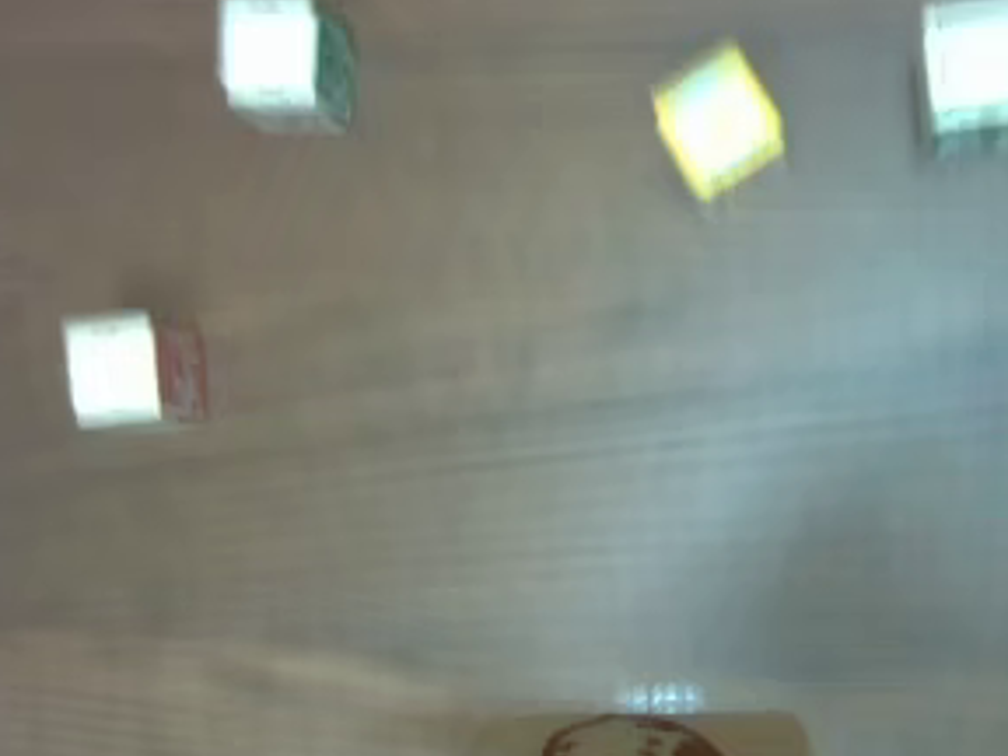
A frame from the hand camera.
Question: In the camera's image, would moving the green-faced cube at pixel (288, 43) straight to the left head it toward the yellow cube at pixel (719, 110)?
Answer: No

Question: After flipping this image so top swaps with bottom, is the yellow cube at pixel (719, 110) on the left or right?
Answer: Right

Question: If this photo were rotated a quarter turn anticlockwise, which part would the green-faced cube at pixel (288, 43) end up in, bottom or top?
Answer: Bottom

